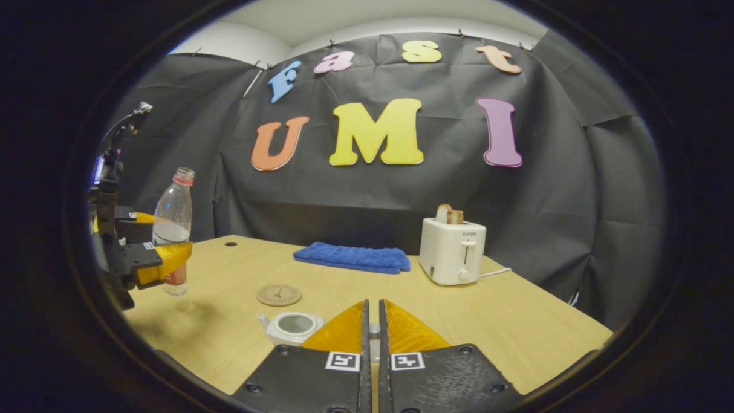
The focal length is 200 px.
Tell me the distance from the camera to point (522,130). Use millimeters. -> Its depth is about 534 mm.
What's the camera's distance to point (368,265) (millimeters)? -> About 574 mm from the camera.
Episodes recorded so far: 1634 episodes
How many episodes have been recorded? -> 1634 episodes
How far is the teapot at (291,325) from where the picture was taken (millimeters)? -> 182 mm, roughly.
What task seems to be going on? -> Handling a plastic bottle
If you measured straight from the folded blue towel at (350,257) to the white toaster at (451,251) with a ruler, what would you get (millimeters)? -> They're about 331 mm apart.
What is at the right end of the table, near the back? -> A white toaster
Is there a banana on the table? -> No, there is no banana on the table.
